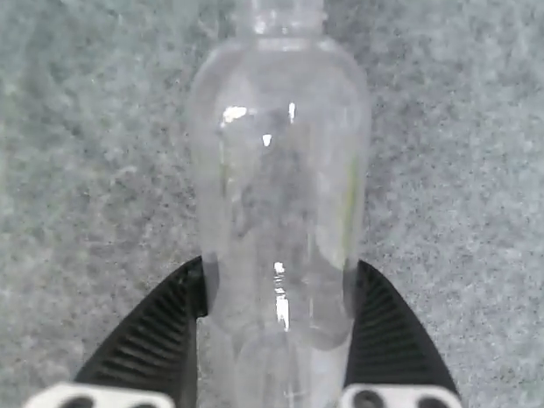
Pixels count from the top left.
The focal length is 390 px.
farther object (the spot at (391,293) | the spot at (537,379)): spot at (537,379)
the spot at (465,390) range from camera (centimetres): 17.2
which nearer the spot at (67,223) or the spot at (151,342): spot at (151,342)
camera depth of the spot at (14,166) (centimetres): 13.9
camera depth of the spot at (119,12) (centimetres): 13.6
